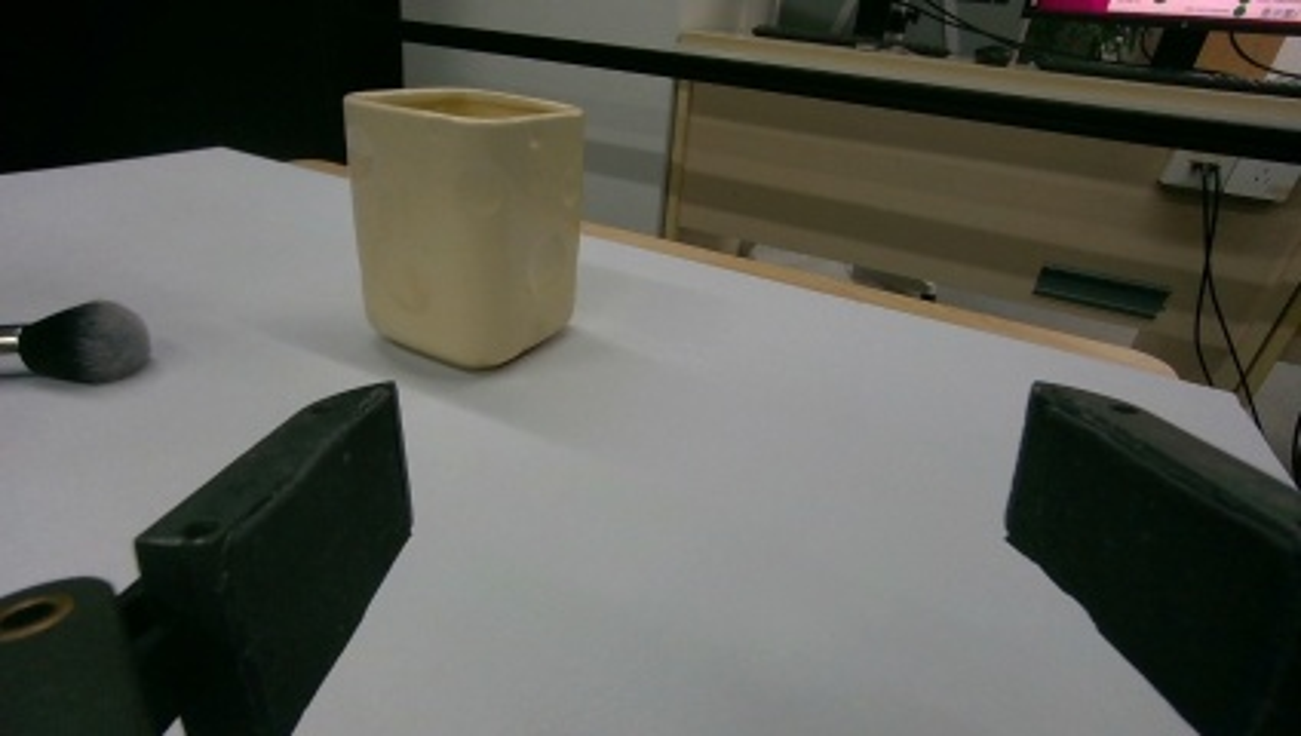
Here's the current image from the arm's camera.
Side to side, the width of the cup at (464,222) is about 4 in.
